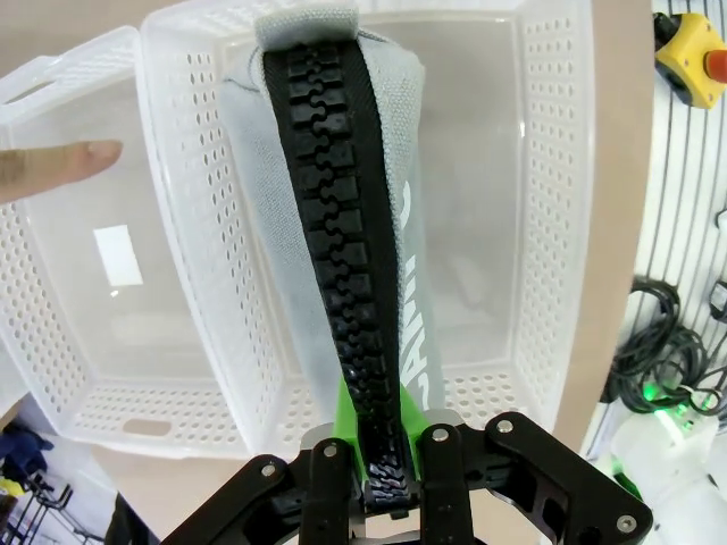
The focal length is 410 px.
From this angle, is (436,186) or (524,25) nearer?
(524,25)

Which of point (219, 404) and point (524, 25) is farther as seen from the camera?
point (219, 404)

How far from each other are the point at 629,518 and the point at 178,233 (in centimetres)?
21.7

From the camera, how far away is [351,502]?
8.7 cm

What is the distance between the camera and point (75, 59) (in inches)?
6.25

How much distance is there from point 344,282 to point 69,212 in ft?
0.964

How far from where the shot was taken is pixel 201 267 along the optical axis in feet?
0.715

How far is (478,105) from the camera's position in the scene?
0.762ft

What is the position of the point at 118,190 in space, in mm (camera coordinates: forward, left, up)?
(261, 181, 65)

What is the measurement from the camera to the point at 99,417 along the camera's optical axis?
308 mm

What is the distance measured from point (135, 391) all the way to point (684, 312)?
2.194 feet

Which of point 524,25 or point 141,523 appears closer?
point 524,25

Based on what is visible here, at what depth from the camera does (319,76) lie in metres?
0.087

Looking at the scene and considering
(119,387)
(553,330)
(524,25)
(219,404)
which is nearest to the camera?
(524,25)

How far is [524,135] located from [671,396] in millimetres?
479

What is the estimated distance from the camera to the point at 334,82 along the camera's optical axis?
8.7 centimetres

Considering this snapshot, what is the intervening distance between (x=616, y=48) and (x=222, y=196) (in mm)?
276

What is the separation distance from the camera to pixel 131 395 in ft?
1.082

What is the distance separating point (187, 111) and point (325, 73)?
147 millimetres

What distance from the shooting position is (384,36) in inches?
8.44

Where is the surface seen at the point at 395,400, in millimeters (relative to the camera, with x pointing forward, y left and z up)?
(111, -8, -34)

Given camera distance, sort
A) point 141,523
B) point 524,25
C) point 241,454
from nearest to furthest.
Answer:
point 524,25 → point 241,454 → point 141,523

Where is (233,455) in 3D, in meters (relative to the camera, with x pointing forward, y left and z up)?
(0.276, 0.098, -0.131)
